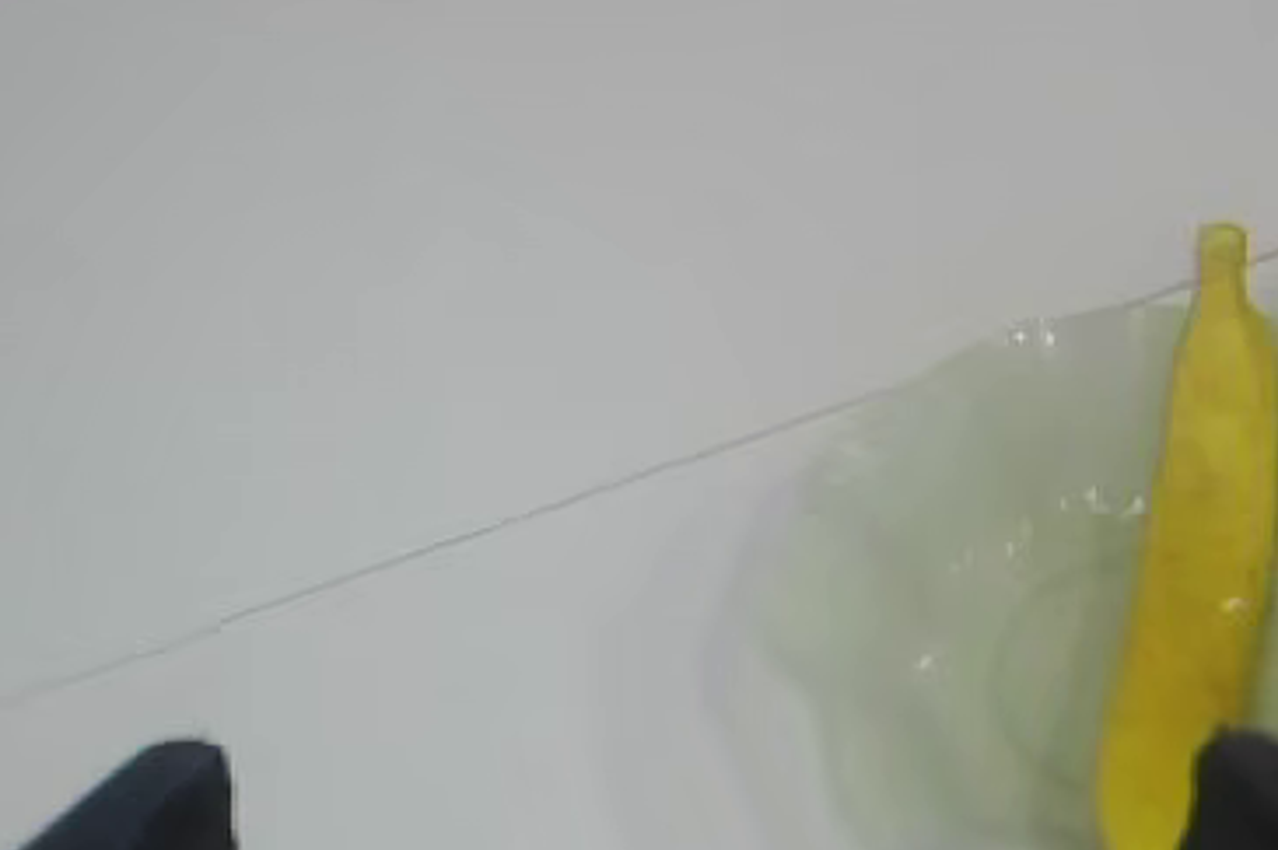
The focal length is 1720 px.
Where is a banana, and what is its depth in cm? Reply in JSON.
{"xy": [1195, 557], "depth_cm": 51.5}
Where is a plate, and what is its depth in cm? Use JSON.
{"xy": [947, 645], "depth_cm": 55.3}
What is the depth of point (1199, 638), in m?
0.498
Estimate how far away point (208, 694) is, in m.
0.627
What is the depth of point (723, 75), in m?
0.803
